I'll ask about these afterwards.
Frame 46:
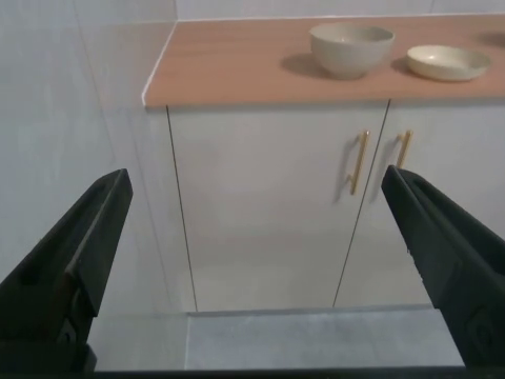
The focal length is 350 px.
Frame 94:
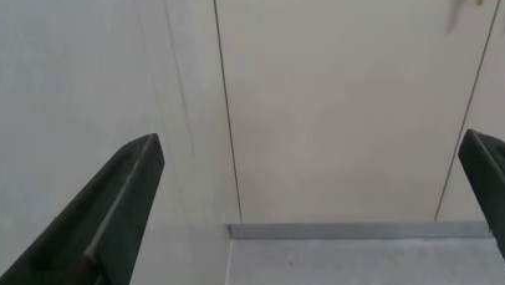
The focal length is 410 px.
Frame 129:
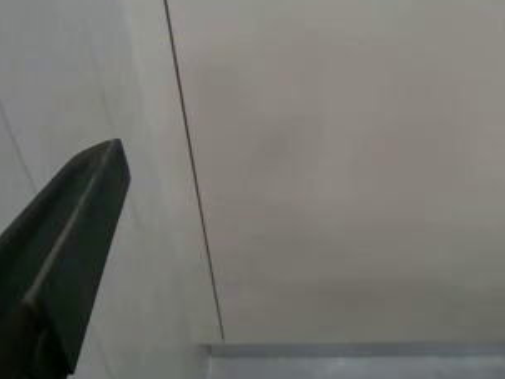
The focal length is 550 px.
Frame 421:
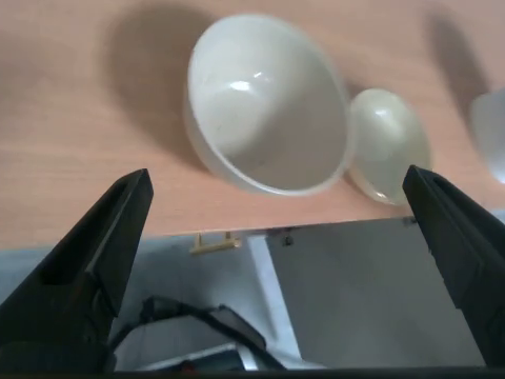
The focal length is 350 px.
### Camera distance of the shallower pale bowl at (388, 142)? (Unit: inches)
16.9

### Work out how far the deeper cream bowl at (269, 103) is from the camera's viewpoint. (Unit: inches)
12.4

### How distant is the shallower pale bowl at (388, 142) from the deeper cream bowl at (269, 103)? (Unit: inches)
7.6

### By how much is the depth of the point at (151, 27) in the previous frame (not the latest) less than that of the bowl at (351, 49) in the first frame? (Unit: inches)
5.0

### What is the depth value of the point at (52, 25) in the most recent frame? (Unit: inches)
9.9

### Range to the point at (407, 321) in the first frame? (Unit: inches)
41.7

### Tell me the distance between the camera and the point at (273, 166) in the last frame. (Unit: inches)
11.8

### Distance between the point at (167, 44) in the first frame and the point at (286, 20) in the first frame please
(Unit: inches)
17.0

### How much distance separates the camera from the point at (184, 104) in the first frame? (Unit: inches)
21.8

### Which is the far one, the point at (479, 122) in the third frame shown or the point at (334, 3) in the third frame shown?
point at (479, 122) in the third frame shown

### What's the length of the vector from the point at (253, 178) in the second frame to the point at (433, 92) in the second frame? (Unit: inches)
13.4

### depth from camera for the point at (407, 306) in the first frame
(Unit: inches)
43.1

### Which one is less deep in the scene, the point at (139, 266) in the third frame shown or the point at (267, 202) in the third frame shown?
point at (139, 266) in the third frame shown

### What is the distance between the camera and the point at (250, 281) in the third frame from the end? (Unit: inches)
32.4

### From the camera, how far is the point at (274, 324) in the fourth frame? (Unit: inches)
45.2

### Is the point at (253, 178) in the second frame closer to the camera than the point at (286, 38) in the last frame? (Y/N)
N

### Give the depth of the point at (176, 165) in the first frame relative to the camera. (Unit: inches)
24.9

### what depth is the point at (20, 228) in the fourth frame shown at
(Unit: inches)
8.2

